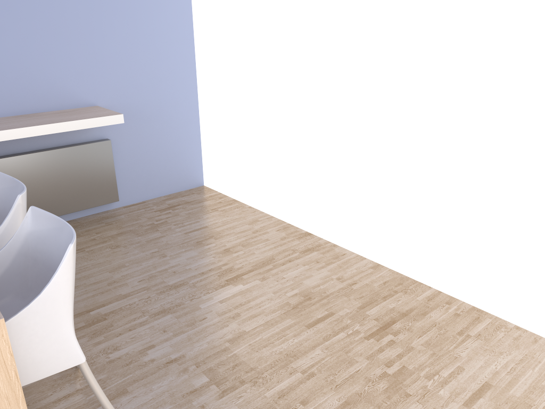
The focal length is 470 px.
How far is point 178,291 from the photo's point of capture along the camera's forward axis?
2680 mm

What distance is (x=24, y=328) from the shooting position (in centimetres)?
143

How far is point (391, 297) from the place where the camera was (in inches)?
102

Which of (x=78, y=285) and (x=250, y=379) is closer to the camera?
(x=250, y=379)

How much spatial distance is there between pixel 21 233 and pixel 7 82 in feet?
6.00

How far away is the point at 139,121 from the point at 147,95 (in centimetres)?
22

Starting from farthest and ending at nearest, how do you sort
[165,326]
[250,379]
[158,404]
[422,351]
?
[165,326]
[422,351]
[250,379]
[158,404]

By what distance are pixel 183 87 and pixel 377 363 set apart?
280cm

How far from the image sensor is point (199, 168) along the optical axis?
14.1 ft

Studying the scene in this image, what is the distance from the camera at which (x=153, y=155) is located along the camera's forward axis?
13.0ft

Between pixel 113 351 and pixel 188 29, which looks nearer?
pixel 113 351

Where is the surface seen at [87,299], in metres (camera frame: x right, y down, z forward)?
(-1.03, 0.52, 2.62)

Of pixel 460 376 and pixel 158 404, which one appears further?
pixel 460 376

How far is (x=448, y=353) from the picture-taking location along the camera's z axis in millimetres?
2161

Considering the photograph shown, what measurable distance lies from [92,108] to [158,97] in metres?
0.59

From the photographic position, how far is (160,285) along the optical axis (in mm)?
2740

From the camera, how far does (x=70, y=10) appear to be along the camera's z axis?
10.7 feet

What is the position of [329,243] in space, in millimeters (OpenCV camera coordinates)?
(389, 265, 3237)

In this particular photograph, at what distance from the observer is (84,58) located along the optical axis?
340 centimetres

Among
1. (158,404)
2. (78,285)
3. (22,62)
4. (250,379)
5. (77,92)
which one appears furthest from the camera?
(77,92)

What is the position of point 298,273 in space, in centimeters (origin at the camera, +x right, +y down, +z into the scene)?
(16, 42, 286)

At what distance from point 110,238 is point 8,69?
1.30m

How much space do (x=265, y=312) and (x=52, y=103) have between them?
2.17 meters
